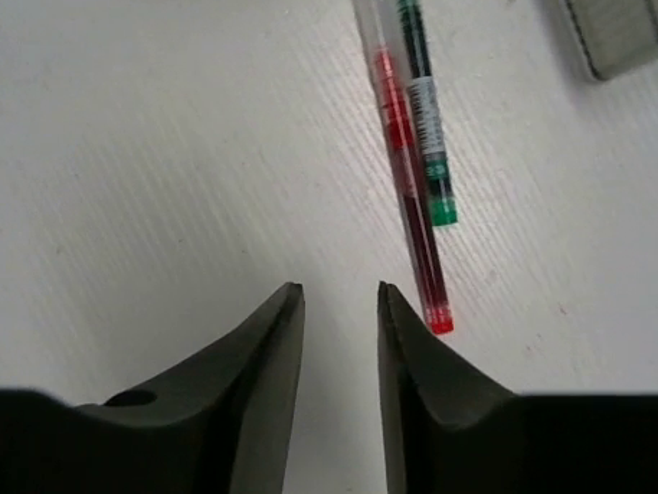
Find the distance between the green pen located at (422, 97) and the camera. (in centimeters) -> 21.8 centimeters or so.
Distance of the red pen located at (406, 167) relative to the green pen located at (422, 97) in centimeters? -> Approximately 2.8 centimeters.
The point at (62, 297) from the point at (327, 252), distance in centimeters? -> I get 10.6 centimeters.
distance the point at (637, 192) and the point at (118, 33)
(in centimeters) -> Somewhere around 22.1 centimeters.
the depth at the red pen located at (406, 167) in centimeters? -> 22.0 centimeters or so.
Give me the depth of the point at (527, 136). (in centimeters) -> That's 22.6 centimeters.
